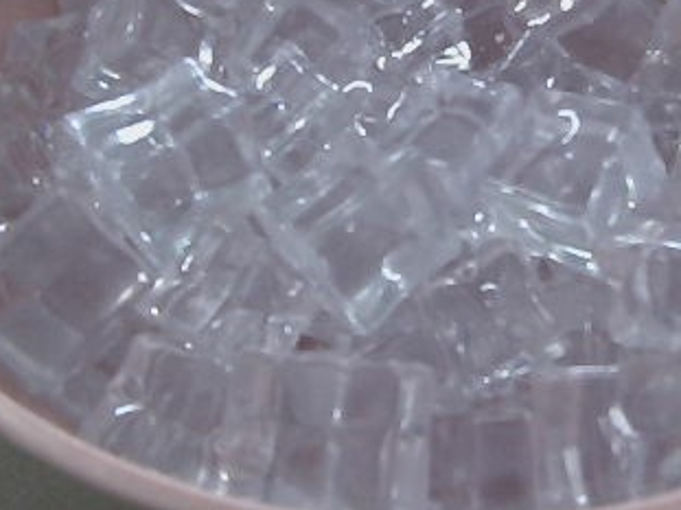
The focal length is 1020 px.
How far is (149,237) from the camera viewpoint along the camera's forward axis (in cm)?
16.4

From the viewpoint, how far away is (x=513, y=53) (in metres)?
0.212

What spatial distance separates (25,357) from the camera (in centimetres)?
15.1

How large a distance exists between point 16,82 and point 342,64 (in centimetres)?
6.0

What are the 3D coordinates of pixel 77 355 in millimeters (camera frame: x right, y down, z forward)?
(-38, 15, 156)

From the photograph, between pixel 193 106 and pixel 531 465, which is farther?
pixel 193 106

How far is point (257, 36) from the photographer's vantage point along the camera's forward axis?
0.199 metres

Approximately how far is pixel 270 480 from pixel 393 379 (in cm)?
2.1

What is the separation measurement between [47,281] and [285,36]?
7.0cm

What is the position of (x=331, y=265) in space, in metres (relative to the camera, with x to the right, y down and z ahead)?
(-0.001, 0.002, 0.164)

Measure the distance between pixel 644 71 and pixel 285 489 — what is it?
4.55 inches

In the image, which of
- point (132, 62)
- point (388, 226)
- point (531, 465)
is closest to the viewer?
point (531, 465)

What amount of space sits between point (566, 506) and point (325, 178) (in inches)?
2.59

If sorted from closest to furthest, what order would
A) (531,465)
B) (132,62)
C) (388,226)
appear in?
(531,465), (388,226), (132,62)

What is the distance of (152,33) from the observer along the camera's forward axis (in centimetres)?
19.4

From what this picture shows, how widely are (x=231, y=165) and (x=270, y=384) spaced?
0.044 metres

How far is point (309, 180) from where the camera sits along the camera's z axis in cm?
17.2

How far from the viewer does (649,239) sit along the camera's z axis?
16.2 cm

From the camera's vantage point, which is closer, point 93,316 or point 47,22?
point 93,316

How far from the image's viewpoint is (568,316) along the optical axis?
162mm

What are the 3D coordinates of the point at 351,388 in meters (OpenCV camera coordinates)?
(0.002, 0.019, 0.145)

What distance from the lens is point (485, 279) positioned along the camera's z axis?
168 mm

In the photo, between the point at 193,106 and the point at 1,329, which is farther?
the point at 193,106
